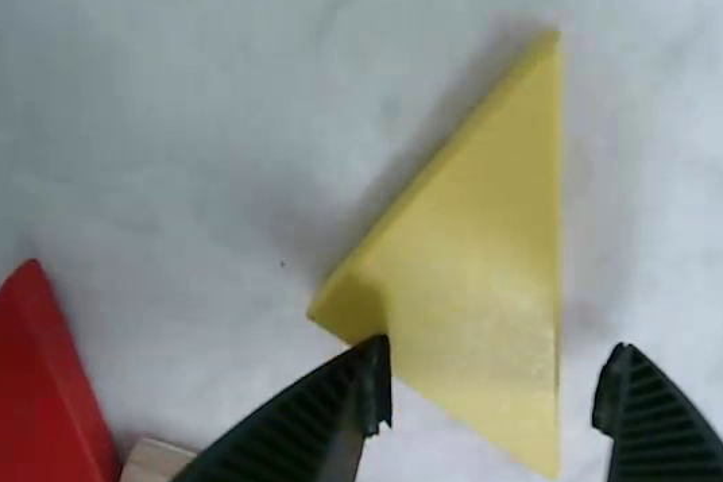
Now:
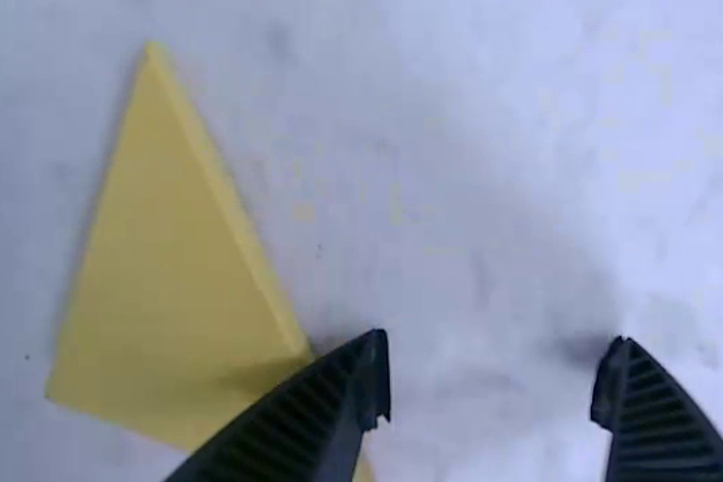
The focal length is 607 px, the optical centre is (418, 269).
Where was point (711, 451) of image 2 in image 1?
on the gripper
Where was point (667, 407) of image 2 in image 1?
on the gripper
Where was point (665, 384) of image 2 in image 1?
on the gripper
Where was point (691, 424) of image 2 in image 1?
on the gripper
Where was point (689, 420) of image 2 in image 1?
on the gripper
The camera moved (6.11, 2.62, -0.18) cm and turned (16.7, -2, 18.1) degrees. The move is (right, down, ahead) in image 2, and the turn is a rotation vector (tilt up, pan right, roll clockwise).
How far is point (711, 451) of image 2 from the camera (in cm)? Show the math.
Match in image 1: it moves with the camera, so can't triangulate
Depth ≈ 9.1 cm
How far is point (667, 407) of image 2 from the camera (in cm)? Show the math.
Match in image 1: it moves with the camera, so can't triangulate
Depth ≈ 10.1 cm
